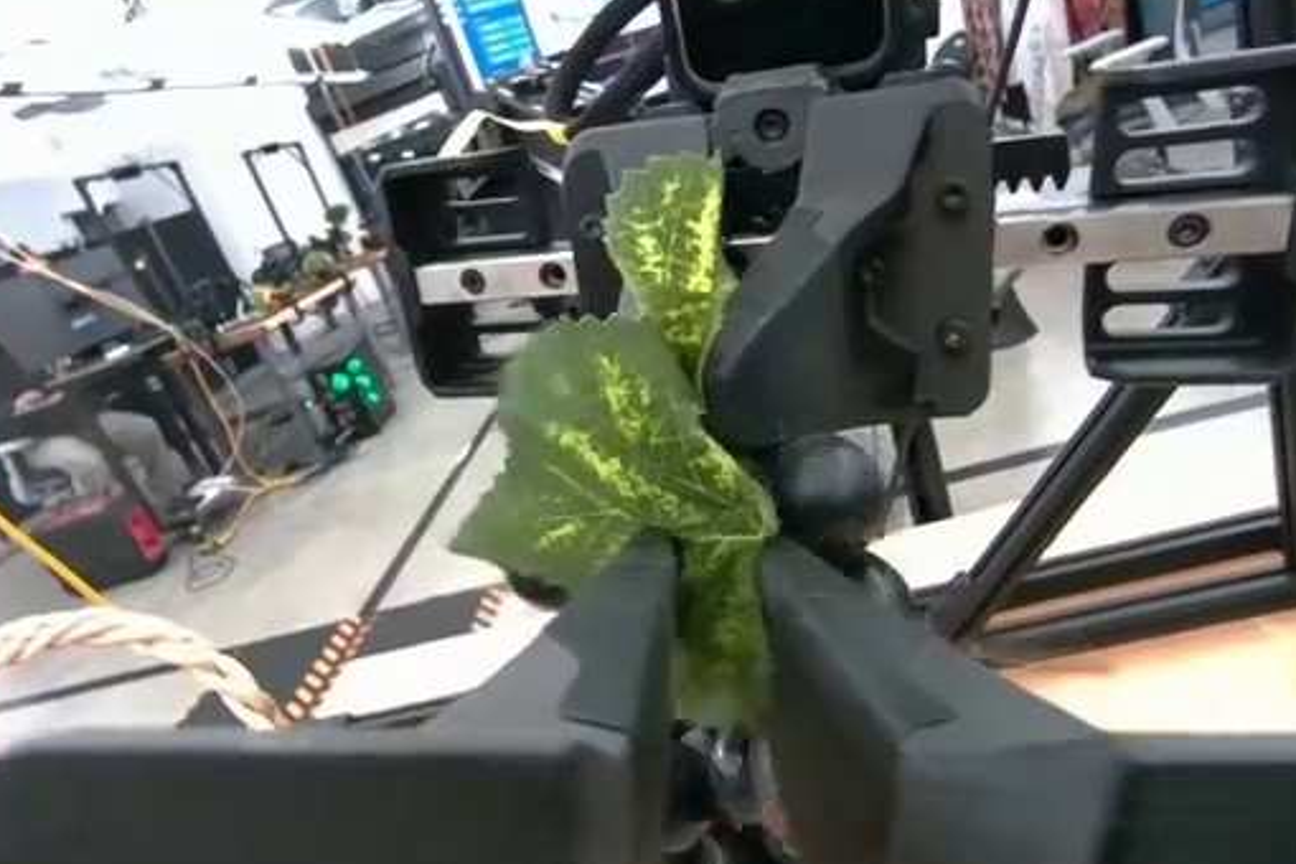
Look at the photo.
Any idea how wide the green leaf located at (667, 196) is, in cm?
About 1.4 centimetres
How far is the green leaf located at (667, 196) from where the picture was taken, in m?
About 0.121 metres
